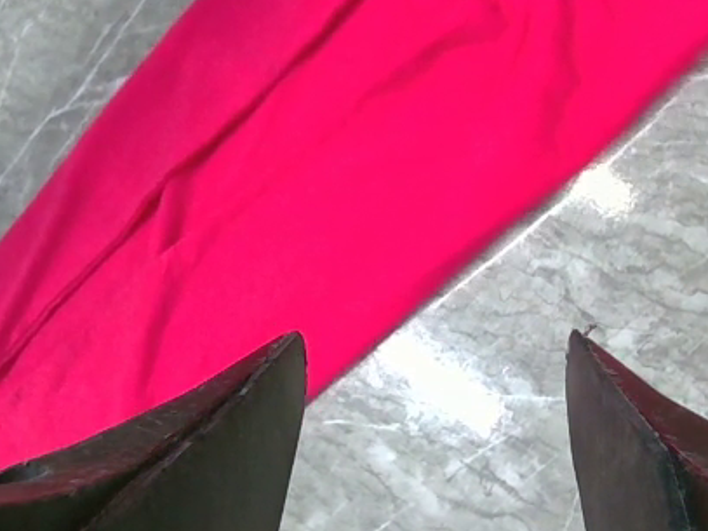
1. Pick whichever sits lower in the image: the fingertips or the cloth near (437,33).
the fingertips
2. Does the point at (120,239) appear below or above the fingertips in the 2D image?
above
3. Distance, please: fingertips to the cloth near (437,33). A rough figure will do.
25 cm
